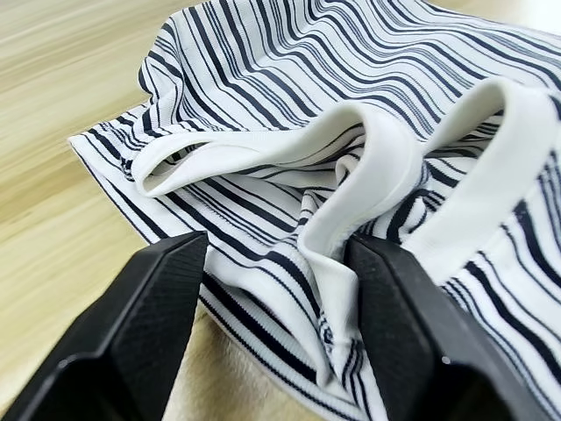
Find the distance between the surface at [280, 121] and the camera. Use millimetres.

About 147 mm.

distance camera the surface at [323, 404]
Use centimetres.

About 7.7 cm from the camera.

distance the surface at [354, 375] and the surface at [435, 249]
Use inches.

My estimate is 1.7 in.

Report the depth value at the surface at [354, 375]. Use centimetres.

About 7.4 cm from the camera.

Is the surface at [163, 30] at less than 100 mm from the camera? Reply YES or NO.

NO

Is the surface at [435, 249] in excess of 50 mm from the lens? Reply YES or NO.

YES

